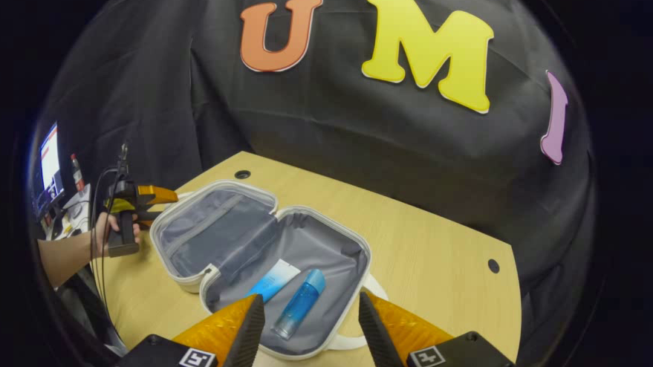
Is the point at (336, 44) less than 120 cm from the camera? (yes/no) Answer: yes
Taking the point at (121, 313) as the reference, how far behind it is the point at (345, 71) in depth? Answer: 39.3 cm
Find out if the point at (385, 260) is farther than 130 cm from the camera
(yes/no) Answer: no
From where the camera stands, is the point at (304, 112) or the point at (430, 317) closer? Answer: the point at (430, 317)
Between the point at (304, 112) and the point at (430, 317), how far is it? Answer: 72.5 cm
